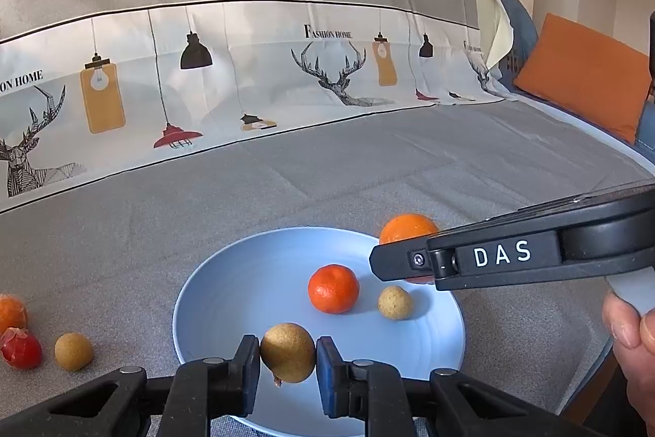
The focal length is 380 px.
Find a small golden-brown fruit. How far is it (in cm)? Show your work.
Position in the image: (287, 347)
Endpoints: (274, 326), (304, 379)
Span in pixels = sqrt((304 - 274)**2 + (379 - 326)**2) = 61 px
Actual span ~ 2.4 cm
Distance from the camera = focal length * actual span / span in pixels = 380 * 2.4 / 61 = 15.0 cm
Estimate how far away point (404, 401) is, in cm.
8.1
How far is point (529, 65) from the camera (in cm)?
109.9
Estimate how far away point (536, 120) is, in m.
0.824
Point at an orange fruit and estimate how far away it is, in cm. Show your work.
Position in the image: (332, 287)
Endpoints: (307, 289), (359, 289)
Span in pixels = 359 - 307 = 52 px
Actual span ~ 3.8 cm
Distance from the camera = focal length * actual span / span in pixels = 380 * 3.8 / 52 = 27.8 cm
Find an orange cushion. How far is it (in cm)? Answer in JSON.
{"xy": [578, 69], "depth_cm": 94.2}
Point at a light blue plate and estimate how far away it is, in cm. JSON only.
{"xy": [250, 287], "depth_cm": 29.8}
